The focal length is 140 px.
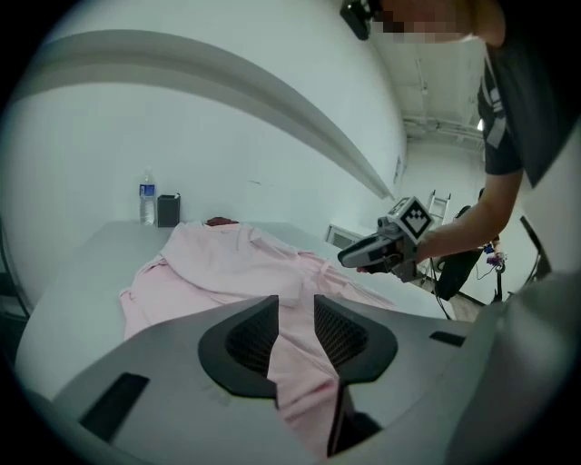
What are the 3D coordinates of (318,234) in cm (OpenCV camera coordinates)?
(23.9, 3.3, 127.9)

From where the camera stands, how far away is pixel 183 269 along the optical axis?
0.852 feet

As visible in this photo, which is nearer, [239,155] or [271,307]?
[271,307]

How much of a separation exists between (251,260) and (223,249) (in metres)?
0.102

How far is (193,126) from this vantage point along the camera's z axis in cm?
41.7

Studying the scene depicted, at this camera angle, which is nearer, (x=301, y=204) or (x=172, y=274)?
(x=172, y=274)

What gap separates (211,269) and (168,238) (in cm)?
23.7

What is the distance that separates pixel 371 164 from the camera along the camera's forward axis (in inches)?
48.71

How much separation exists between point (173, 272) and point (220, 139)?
58.2 cm

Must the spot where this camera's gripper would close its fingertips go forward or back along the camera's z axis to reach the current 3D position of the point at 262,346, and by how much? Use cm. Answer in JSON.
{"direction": "back", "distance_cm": 2.8}

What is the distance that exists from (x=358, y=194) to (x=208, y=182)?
1.572 metres

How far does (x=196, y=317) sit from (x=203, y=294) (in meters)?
0.204

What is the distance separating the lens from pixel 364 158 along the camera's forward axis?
111.8 centimetres

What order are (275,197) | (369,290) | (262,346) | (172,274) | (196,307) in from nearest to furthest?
1. (262,346)
2. (196,307)
3. (172,274)
4. (369,290)
5. (275,197)

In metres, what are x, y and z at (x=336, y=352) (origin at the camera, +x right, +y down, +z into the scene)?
(0.034, 0.095, 0.083)

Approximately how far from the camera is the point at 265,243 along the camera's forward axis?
498 millimetres

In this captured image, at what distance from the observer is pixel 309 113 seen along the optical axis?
2.150 ft

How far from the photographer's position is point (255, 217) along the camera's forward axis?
2.597ft

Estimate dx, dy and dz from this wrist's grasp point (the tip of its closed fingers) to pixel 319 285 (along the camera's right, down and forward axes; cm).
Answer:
(5.8, 8.3, 21.8)

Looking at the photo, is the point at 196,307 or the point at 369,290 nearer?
the point at 196,307

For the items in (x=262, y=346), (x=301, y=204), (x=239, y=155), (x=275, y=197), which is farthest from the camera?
(x=301, y=204)

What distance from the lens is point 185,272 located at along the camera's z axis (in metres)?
0.251

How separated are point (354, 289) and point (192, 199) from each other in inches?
28.50

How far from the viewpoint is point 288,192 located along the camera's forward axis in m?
0.878

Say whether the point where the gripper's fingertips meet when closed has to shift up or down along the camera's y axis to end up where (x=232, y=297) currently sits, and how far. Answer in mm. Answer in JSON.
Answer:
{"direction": "down", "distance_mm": 75}

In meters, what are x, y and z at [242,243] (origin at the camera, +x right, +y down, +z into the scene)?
(-0.181, 0.046, 0.479)

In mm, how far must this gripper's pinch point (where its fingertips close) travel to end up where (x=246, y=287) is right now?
206
